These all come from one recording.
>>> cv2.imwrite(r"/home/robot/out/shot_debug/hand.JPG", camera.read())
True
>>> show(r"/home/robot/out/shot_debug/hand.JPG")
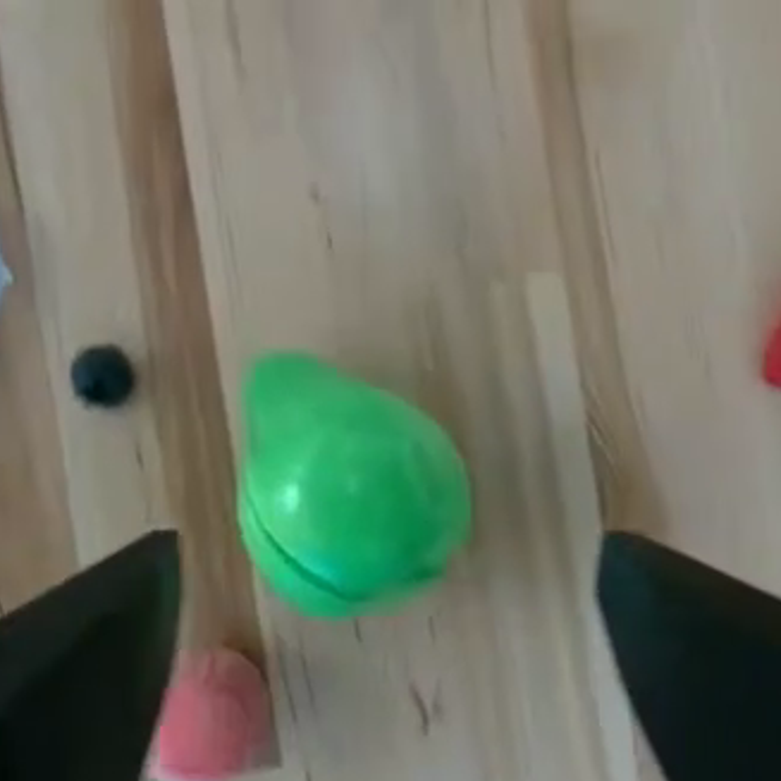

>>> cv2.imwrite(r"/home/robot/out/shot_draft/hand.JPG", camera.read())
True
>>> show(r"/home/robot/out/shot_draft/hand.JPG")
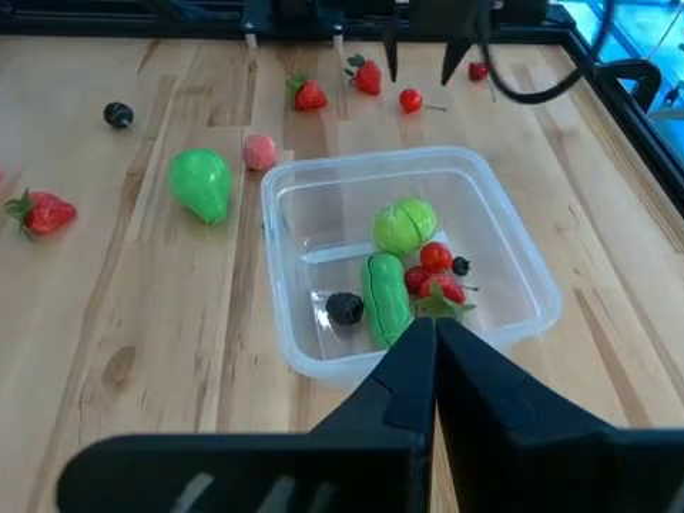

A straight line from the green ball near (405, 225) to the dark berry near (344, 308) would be 8 cm long.
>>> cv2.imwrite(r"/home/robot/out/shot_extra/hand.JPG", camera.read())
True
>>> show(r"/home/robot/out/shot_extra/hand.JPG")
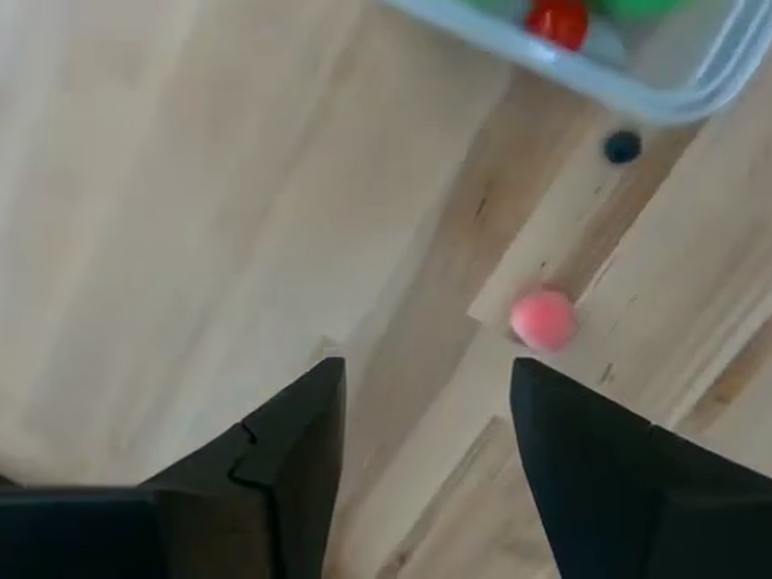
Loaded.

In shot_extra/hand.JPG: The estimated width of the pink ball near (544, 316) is 3 cm.
